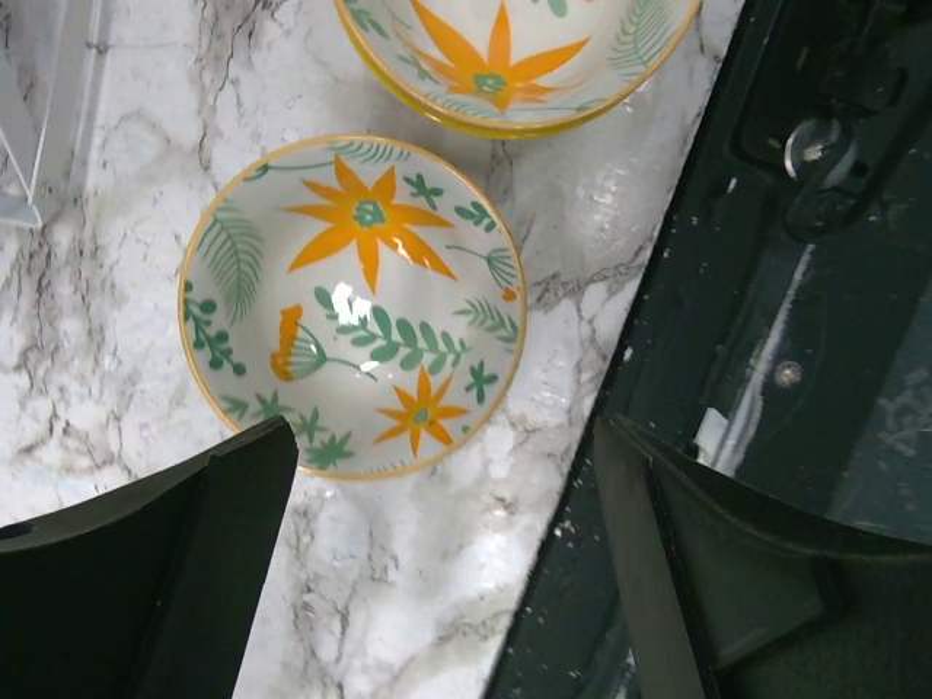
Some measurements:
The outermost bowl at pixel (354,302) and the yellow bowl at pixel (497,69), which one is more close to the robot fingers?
the outermost bowl
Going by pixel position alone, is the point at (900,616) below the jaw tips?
yes
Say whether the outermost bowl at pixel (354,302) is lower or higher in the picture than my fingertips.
higher
